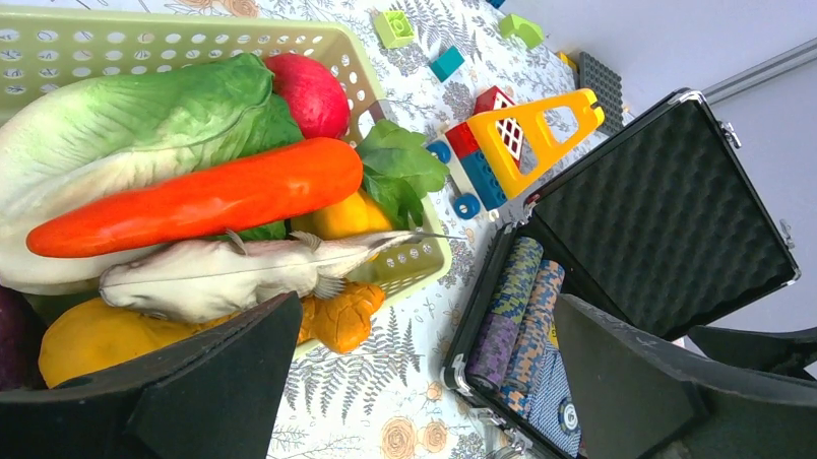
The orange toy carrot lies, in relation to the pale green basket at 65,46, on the right side of it in the image.
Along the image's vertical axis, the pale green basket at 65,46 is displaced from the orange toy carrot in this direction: up.
